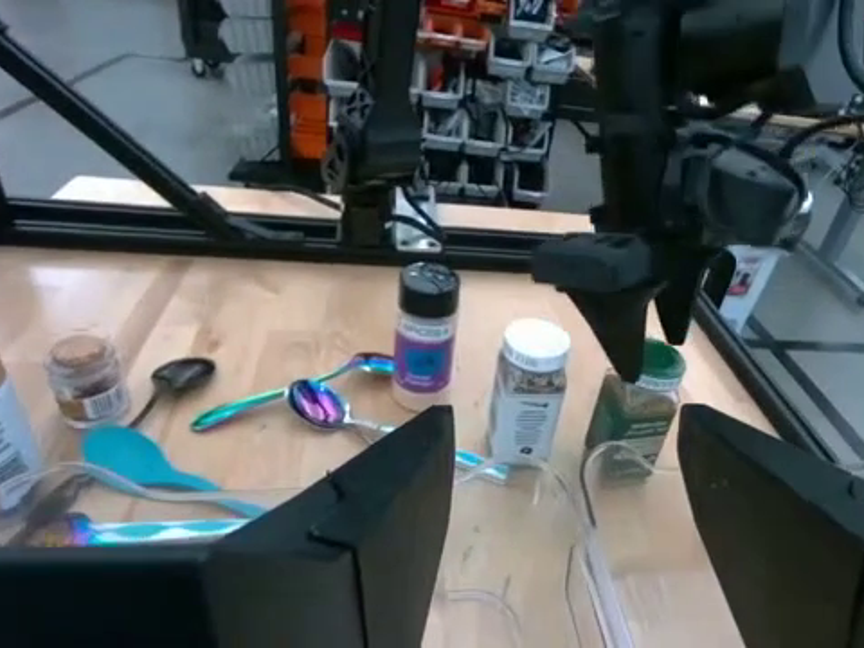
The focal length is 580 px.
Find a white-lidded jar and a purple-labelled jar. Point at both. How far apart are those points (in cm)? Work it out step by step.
White-lidded jar: pixel (528, 391), depth: about 38.7 cm
Purple-labelled jar: pixel (425, 328), depth: about 42.2 cm
Difference in the image plane: about 8.4 cm
Depth difference = 42.2 - 38.7 = 3.5 cm
Total distance = sqrt(difference in the image plane^2 + depth difference^2) = sqrt(8.4^2 + 3.5^2) = 9.1 cm
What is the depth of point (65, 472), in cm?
36.6
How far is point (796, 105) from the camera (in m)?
0.257
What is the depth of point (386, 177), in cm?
59.5
